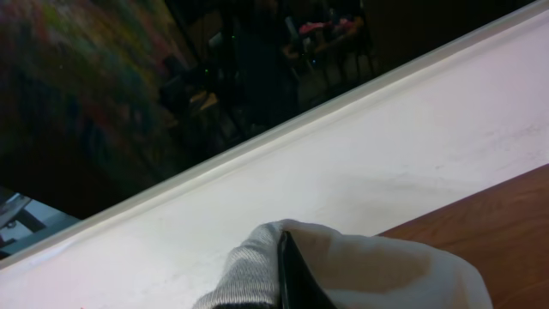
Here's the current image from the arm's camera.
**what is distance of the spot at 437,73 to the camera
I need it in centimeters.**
Roughly 54.2 centimeters.

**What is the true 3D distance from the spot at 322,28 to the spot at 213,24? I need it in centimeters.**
~67.7 centimeters

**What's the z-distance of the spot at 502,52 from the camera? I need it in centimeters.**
About 53.4 centimeters from the camera.

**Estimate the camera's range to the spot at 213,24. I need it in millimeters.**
1692 millimeters from the camera.

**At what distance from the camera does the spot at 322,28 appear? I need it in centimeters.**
Roughly 174.5 centimeters.

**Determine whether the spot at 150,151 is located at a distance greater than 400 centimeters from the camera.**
no

